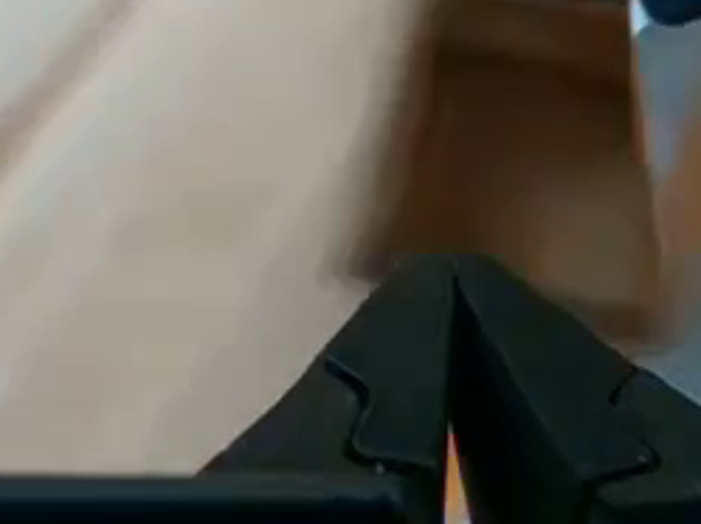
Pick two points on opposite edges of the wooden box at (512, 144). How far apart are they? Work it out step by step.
Physical size ~ 7.3 cm
Endpoints: (410, 116), (646, 182)
Size in the image = sqrt((646 - 410)**2 + (182 - 116)**2) = 245 px
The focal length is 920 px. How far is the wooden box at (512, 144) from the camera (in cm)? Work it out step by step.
Distance from the camera = focal length * physical size / size in the image = 920 * 7.3 / 245 = 27.4 cm
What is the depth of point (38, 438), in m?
0.271
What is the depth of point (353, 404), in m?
0.067
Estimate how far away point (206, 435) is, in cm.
26.6
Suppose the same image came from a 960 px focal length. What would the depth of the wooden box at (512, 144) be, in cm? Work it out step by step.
Distance from the camera = focal length * physical size / size in the image = 960 * 7.3 / 245 = 28.6 cm
